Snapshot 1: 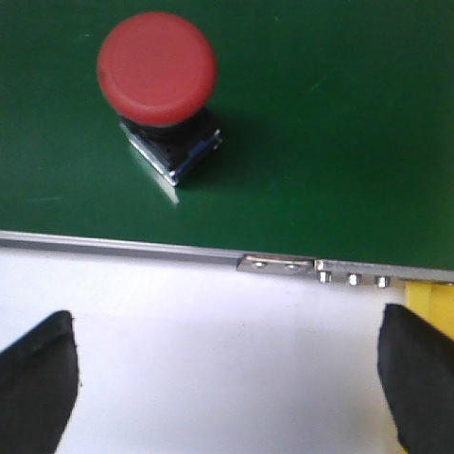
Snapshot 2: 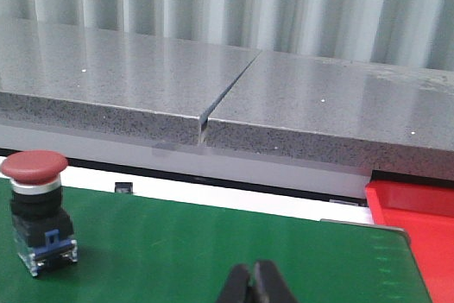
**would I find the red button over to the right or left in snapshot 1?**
Left

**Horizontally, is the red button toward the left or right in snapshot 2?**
Left

